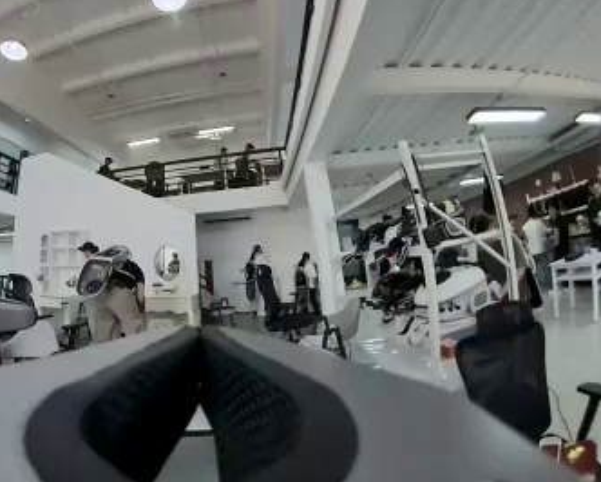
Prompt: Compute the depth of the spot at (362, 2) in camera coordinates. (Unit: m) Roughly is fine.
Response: 1.24

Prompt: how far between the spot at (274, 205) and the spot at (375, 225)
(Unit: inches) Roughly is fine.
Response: 152

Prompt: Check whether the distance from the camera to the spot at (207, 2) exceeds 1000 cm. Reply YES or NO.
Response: NO.

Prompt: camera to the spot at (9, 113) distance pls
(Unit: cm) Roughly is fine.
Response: 360

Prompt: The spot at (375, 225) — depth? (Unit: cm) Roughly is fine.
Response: 252

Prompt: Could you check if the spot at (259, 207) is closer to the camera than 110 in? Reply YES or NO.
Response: NO.

